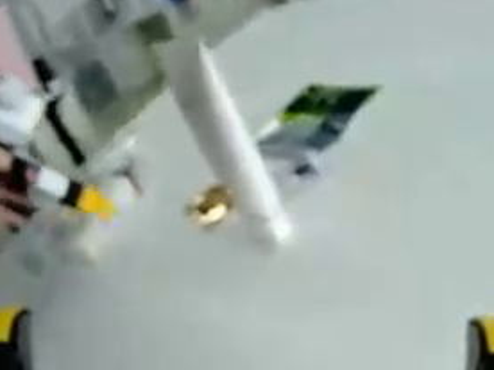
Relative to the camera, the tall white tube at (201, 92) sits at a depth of 25.3 cm.
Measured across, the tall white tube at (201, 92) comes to 3.9 cm.
